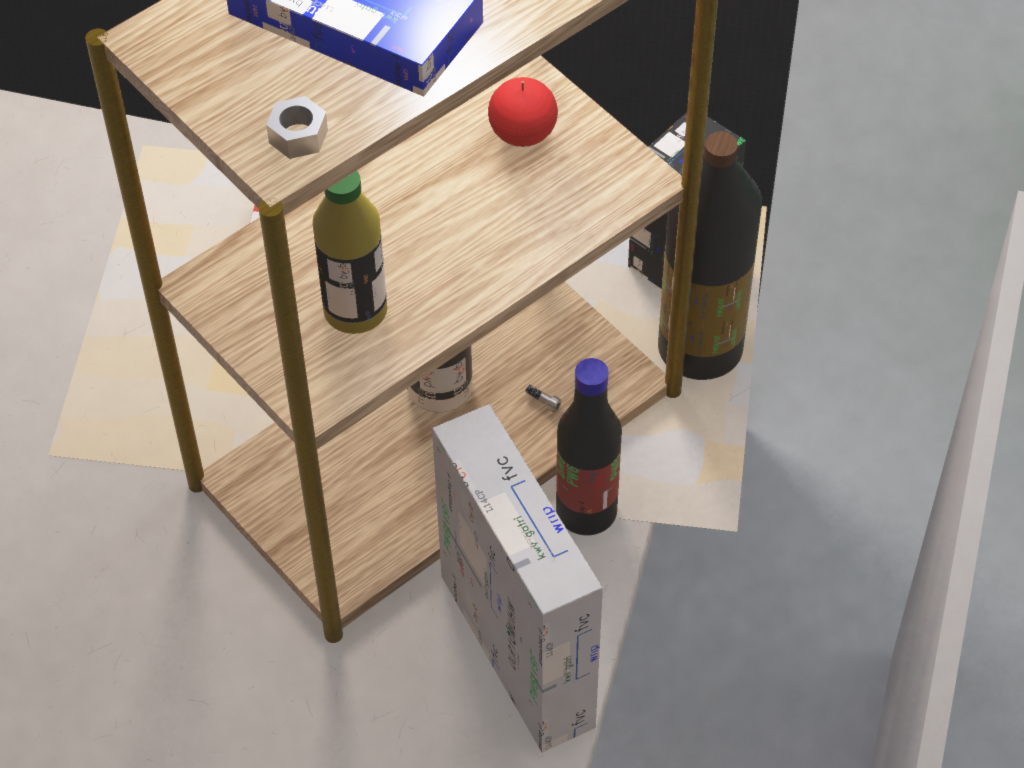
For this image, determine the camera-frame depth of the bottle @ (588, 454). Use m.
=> 2.07 m
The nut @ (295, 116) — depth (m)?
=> 1.65 m
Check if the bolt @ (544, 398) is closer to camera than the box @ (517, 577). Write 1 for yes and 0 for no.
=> 0
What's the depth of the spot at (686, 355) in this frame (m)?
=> 2.26 m
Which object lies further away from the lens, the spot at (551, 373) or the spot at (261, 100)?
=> The spot at (551, 373)
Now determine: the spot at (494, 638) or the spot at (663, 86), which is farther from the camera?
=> The spot at (663, 86)
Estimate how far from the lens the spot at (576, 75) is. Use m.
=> 2.72 m
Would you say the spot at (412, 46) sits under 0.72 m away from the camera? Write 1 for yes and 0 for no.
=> 0
